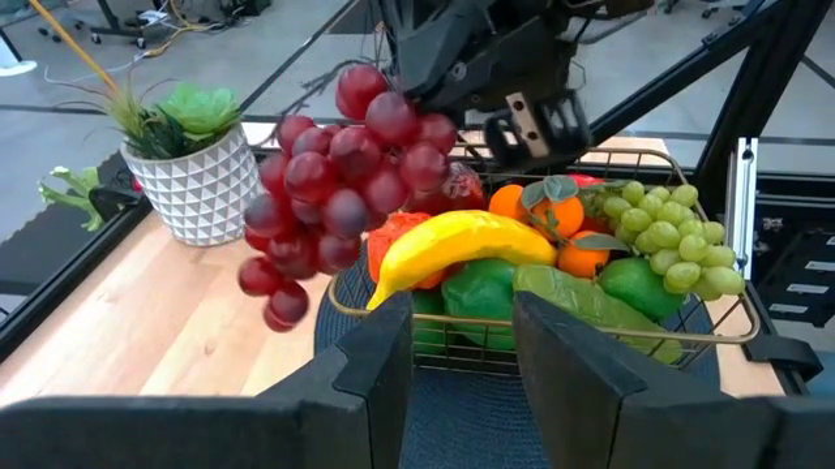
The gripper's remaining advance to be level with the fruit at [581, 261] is 214mm.
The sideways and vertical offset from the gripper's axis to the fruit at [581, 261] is 117mm to the right and 76mm down.
